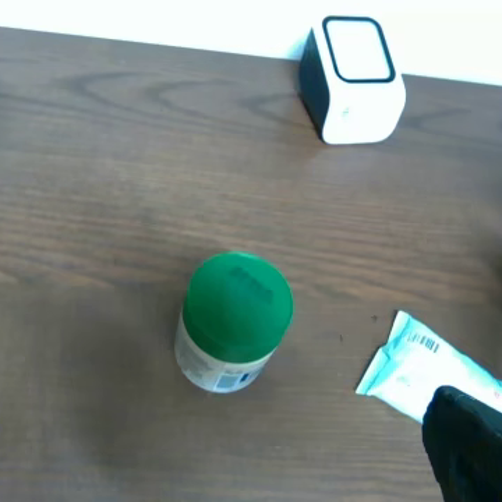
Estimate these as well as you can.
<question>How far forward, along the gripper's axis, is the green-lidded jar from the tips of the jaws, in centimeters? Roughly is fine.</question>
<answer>15 cm in the pointing direction.</answer>
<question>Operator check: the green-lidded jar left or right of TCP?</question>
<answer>I'm going with right.</answer>
